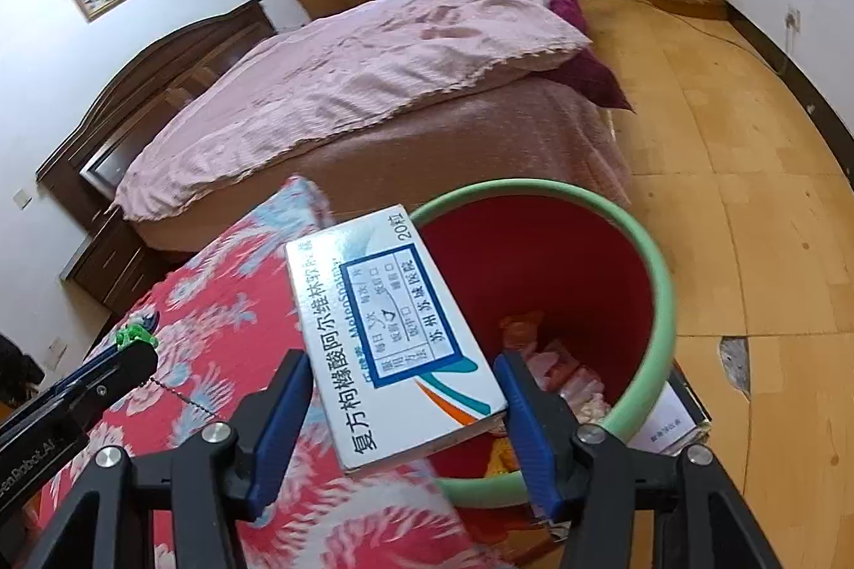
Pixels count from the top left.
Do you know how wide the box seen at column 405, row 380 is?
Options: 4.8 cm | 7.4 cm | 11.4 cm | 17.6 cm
4.8 cm
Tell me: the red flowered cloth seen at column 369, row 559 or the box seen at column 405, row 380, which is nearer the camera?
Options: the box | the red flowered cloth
the box
